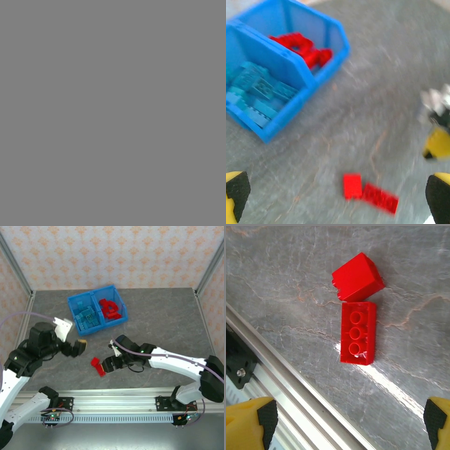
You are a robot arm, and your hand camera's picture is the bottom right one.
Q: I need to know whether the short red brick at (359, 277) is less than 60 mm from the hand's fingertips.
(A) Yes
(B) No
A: B
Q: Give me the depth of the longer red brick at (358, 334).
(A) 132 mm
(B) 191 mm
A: B
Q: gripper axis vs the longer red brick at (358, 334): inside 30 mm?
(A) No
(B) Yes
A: B
